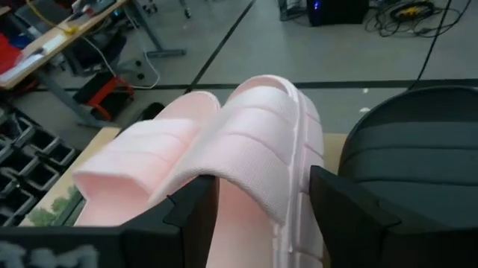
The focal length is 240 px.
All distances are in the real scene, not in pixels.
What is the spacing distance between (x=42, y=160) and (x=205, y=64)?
5.198 feet

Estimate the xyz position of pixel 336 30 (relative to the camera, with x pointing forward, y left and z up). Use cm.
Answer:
(206.5, -83.9, 90.4)

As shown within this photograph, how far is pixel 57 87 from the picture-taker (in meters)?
2.00

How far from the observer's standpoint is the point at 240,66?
86.94 inches

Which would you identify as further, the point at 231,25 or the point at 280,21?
the point at 231,25

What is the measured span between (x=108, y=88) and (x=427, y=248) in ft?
8.51

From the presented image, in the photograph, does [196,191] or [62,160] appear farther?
[62,160]

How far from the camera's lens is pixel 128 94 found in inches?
95.07

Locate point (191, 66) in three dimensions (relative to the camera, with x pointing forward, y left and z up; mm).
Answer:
(2524, 509, 731)

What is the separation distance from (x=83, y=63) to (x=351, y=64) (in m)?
2.48

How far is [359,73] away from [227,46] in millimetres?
1399

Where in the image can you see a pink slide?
(261, 159)

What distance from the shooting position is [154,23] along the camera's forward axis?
3831 mm

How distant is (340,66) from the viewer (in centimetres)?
176.7

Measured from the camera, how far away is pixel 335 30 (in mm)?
2074

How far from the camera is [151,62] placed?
2908mm

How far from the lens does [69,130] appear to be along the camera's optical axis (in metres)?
2.47

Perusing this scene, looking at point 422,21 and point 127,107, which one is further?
point 127,107
